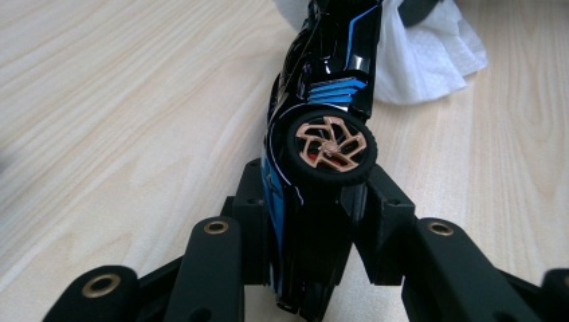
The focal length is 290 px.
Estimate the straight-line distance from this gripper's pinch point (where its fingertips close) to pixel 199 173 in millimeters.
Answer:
54

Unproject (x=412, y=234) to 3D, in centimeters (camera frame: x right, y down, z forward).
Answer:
(3.1, 1.8, 7.0)

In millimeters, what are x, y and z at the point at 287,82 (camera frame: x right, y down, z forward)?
(1, -26, 95)

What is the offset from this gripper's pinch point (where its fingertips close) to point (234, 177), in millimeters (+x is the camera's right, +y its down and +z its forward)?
(-33, 0, 23)

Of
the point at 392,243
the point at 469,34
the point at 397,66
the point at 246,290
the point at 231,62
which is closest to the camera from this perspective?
the point at 392,243

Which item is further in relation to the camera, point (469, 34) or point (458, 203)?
point (469, 34)

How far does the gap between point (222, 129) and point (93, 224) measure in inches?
2.80

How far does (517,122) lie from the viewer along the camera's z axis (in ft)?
0.55

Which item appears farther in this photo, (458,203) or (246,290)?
(458,203)

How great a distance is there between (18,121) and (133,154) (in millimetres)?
66

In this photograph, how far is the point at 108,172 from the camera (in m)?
0.13

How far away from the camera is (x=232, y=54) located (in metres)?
0.19

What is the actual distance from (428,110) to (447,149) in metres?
0.03

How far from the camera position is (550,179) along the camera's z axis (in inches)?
5.74

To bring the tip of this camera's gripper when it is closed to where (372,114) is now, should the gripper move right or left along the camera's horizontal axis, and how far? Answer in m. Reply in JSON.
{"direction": "right", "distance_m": 0.040}

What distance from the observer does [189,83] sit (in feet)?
0.56

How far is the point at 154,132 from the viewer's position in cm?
14.9

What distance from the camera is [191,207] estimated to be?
12.7 centimetres

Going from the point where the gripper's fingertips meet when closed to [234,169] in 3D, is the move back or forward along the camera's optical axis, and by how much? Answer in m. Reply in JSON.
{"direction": "forward", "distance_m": 0.025}

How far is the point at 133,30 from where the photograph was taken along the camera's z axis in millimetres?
197

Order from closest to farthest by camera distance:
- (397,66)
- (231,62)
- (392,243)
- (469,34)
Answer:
(392,243)
(397,66)
(231,62)
(469,34)

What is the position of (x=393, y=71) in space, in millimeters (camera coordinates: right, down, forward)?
(58, -48, 155)

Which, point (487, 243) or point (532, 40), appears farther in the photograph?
point (532, 40)

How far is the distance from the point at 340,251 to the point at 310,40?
6.5 cm

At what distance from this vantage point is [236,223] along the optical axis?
72 millimetres

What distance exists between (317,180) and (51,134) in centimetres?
14.5

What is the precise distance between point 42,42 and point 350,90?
0.21 m
